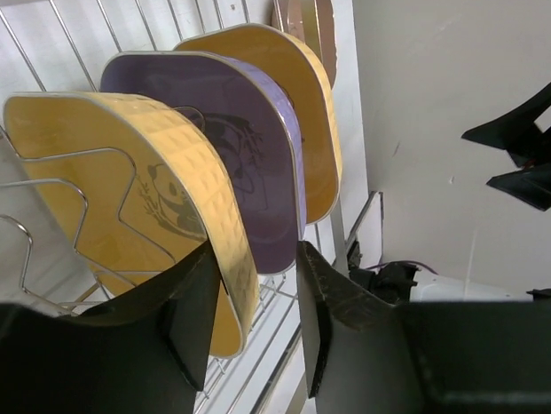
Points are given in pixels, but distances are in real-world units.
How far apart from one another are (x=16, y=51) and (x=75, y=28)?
0.042 m

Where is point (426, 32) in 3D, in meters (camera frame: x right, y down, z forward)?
(0.307, -0.355, 0.709)

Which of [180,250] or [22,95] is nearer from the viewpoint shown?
[22,95]

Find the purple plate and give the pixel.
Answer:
[228,162]

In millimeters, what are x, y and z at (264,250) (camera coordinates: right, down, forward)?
(-7, 28, 224)

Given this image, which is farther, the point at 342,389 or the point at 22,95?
the point at 22,95

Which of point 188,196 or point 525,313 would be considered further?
point 188,196

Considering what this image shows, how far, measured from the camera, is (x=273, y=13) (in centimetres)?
42.3

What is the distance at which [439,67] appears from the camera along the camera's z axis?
732mm

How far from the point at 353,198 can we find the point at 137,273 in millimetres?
621

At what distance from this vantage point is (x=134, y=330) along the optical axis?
0.057 m

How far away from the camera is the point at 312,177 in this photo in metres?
0.236

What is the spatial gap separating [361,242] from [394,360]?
859 millimetres

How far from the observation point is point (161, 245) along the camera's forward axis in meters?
0.207

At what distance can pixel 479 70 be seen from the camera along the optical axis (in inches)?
27.65

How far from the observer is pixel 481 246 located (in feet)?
2.978

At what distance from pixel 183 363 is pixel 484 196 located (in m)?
0.915

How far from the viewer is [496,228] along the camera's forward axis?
0.863 metres
